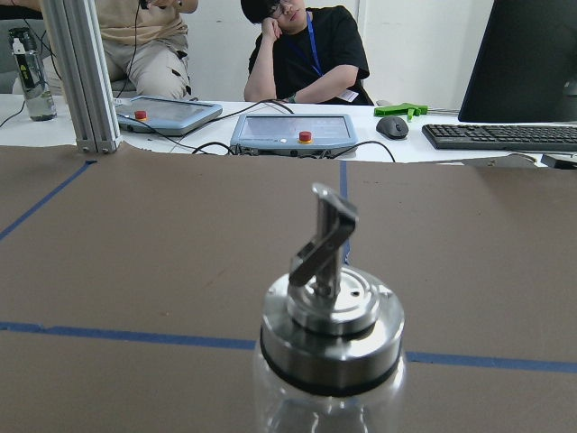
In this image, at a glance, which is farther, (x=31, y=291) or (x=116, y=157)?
(x=116, y=157)

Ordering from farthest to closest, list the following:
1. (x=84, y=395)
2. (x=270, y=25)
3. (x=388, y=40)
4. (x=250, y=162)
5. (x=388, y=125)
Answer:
1. (x=388, y=40)
2. (x=270, y=25)
3. (x=388, y=125)
4. (x=250, y=162)
5. (x=84, y=395)

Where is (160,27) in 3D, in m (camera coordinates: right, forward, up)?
(-0.494, 1.599, 0.720)

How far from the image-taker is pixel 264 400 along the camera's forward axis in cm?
18.2

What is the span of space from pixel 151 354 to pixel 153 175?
0.349 m

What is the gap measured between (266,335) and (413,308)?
0.824 feet

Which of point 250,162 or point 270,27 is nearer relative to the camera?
point 250,162

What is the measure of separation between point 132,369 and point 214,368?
6.4 centimetres

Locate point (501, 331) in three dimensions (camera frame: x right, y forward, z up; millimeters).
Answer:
(185, 363, -102)

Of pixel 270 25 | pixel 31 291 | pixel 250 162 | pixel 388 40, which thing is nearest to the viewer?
pixel 31 291

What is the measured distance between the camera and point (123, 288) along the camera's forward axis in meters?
0.407

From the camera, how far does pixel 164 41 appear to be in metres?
1.604

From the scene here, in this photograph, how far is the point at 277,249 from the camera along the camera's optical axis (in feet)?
1.526

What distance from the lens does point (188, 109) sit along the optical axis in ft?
3.790

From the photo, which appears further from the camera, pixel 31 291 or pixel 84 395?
pixel 31 291

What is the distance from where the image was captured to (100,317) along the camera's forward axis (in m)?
0.373

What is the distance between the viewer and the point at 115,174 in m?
0.626

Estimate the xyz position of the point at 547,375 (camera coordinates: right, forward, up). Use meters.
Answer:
(0.201, 0.324, -0.125)

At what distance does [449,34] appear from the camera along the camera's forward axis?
90.38 inches

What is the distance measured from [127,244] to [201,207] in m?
0.108

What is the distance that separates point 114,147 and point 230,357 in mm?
472

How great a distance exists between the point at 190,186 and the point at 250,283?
0.235 meters

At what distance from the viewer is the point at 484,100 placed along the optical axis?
0.729 m
